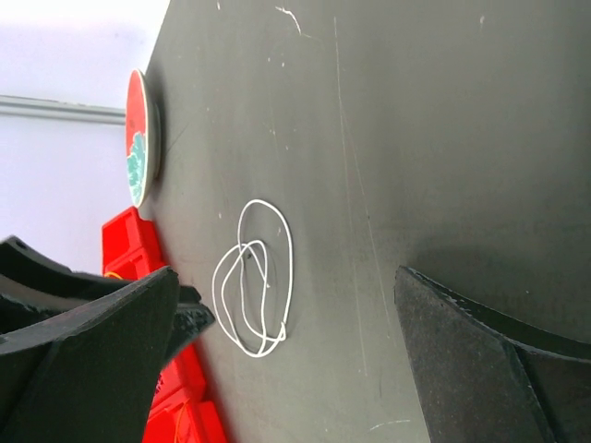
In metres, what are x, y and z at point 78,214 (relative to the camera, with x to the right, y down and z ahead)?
(-0.479, -0.022, 0.790)

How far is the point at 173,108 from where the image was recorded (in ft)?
1.57

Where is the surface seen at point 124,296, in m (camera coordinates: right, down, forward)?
(-0.050, 0.021, 0.106)

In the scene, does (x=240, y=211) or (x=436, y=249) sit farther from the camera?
(x=240, y=211)

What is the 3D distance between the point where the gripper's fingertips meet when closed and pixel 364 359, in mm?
64

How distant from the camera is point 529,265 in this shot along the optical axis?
0.11m

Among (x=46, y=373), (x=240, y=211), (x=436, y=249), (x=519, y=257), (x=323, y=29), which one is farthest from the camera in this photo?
(x=240, y=211)

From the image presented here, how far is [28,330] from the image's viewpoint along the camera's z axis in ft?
0.27

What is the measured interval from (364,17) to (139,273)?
45.1cm

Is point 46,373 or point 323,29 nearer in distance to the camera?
point 46,373

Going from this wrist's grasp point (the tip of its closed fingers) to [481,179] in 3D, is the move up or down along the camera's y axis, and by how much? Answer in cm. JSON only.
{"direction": "up", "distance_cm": 3.5}

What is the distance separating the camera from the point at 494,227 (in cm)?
11.7

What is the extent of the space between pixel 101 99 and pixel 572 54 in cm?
87.7

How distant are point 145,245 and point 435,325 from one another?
514 millimetres

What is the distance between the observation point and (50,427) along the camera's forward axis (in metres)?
0.07

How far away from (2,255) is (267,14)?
0.22 meters

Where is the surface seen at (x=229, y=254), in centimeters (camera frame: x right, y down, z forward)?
(-5.8, 2.6, 32.1)

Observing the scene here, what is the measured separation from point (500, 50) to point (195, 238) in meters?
0.35

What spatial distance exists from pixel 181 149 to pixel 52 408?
40.8cm

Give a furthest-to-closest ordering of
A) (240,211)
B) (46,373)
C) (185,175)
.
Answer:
(185,175) > (240,211) > (46,373)

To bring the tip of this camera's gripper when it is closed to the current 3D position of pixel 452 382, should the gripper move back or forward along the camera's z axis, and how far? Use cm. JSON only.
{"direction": "back", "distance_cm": 5.2}

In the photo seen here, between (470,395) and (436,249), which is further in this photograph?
(436,249)

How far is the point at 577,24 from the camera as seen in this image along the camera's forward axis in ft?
0.32

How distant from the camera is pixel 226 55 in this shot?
309 mm

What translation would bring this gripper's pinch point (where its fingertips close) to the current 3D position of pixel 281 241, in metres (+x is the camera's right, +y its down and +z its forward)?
(-0.006, -0.009, 0.092)

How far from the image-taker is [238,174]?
0.30 metres

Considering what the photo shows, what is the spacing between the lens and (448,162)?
131mm
